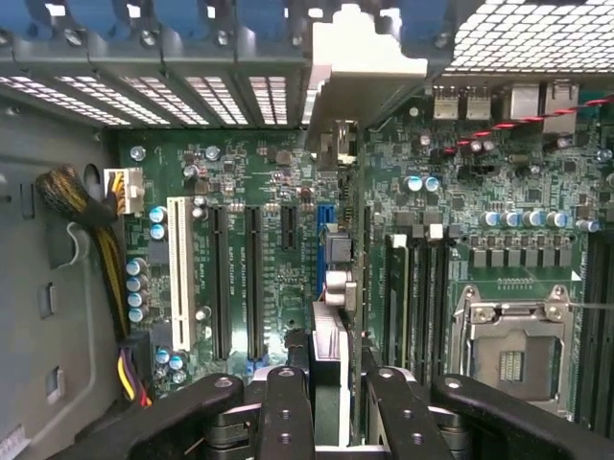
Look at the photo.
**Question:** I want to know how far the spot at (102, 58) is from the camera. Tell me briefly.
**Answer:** The z-distance from the camera to the spot at (102, 58) is 0.103 m.

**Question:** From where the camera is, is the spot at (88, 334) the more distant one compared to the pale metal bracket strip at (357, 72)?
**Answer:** Yes

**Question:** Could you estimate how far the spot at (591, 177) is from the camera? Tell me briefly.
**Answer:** The spot at (591, 177) sits 0.222 m from the camera.

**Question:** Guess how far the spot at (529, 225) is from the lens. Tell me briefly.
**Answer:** Seen from the camera, the spot at (529, 225) lies at a depth of 0.220 m.

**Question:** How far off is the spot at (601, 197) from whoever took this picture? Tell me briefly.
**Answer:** Relative to the camera, the spot at (601, 197) sits at a depth of 0.224 m.

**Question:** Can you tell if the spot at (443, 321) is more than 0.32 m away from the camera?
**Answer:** No

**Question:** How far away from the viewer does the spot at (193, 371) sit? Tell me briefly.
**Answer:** Looking through the camera, the spot at (193, 371) is about 0.224 m away.

